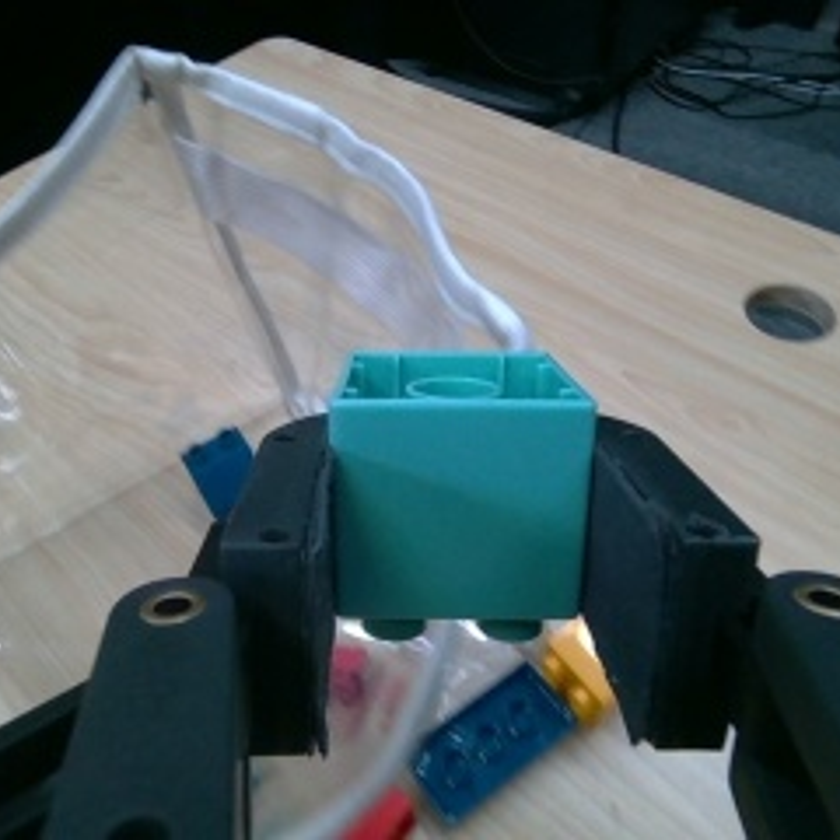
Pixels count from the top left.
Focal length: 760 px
Query: If this photo were flipped upside down, would the blue block at pixel (x=516, y=722) appear below the teal block at pixel (x=456, y=428)?
Result: no
Query: If the lens is focused on the blue block at pixel (x=516, y=722), should I tell the photographer to turn the focus nearer or farther to sharpen the teal block at pixel (x=456, y=428)?
Result: nearer
